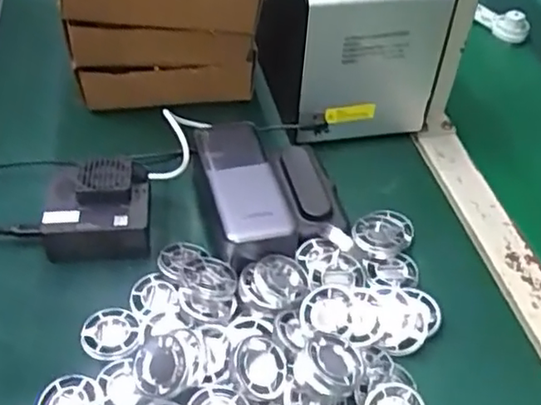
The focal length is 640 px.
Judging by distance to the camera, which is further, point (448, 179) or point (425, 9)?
point (448, 179)

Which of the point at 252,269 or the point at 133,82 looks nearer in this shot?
the point at 252,269

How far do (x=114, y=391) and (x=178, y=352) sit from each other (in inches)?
1.87

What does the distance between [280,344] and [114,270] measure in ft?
0.448

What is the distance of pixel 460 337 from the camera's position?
0.448 m

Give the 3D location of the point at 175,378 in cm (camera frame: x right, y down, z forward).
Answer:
(-5.7, 10.5, 38.2)

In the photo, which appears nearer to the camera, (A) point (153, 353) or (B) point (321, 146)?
(A) point (153, 353)

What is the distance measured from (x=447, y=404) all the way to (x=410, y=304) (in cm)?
6.8

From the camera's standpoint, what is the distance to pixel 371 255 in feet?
1.552

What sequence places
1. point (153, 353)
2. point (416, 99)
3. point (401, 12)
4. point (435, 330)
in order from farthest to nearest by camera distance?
point (416, 99) → point (401, 12) → point (435, 330) → point (153, 353)

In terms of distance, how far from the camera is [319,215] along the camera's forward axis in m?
0.487

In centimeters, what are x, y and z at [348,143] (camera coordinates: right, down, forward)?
(7.1, -5.3, 58.3)

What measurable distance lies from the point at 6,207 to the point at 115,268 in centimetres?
11.2

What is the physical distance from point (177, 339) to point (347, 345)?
4.24 inches

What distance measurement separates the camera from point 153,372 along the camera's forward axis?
1.271ft

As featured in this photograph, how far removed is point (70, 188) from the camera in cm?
47.3

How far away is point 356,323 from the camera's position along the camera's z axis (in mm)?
417

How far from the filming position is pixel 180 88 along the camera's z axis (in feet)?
1.944

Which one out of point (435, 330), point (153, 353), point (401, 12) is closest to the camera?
point (153, 353)

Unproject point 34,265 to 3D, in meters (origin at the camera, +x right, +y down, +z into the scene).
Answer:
(-0.174, 0.047, 0.466)

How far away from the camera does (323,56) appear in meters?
0.519

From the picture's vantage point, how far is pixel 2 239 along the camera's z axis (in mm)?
474

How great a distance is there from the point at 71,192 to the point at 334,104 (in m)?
0.231
